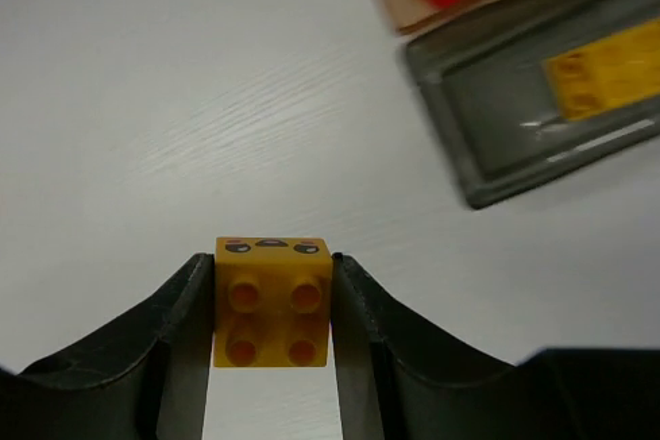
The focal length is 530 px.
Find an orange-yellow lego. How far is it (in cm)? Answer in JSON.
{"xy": [273, 305], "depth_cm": 13.9}
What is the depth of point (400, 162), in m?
0.300
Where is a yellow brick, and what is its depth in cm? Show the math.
Position in the image: (628, 72)
Edges: (623, 30), (648, 97)
Apparent span = √((648 − 623)² + (97 − 30)²) = 72 px
Real span ≈ 3.2 cm
Distance = focal length × real span ÷ apparent span = 530 × 3.2 ÷ 72 = 23.6 cm
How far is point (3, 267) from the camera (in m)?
0.434
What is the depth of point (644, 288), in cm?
25.8
